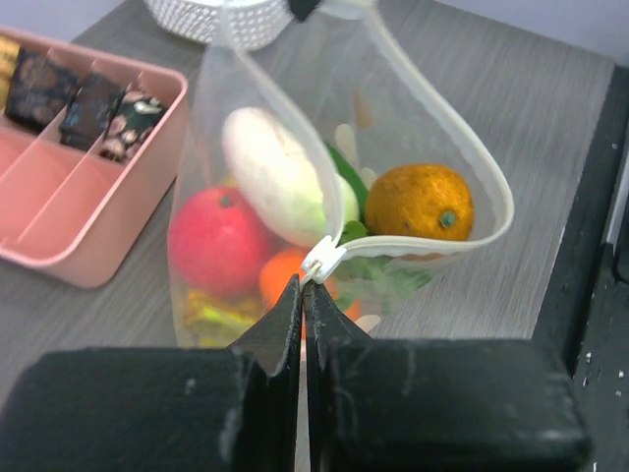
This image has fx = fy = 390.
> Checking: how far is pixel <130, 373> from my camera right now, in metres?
0.032 metres
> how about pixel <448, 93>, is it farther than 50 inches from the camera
No
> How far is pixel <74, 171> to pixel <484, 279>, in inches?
16.3 inches
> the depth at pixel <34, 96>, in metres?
0.390 metres
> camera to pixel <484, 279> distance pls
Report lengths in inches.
15.2 inches
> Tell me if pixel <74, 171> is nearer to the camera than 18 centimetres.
No
